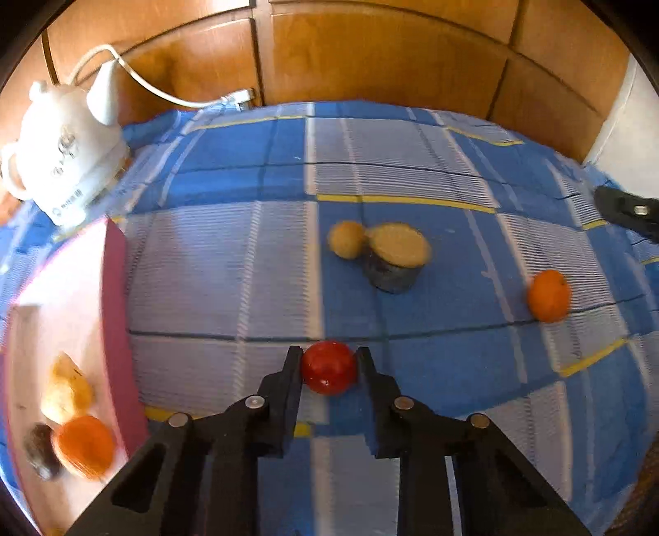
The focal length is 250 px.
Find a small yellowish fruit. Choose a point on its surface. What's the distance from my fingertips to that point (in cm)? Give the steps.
Where the fingertips would meet: pixel (327, 353), depth: about 13.1 cm
Small yellowish fruit: pixel (347, 239), depth: about 14.4 cm
Forward = object depth - fingertip depth = 14.4 - 13.1 = 1.3 cm
Right of the fingertips: about 1.2 cm
Down from the fingertips: about -6.2 cm
Total distance = sqrt(forward^2 + right^2 + down^2) = sqrt(1.3^2 + 1.2^2 + (-6.2)^2) = 6.4 cm
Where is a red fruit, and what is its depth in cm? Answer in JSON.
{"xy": [328, 366], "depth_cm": 10.4}
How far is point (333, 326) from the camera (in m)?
0.136
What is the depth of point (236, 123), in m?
0.247
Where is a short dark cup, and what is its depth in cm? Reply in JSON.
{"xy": [395, 257], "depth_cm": 12.9}
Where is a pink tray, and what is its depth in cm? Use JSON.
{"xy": [117, 313], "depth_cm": 11.6}
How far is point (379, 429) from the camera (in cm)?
6.6
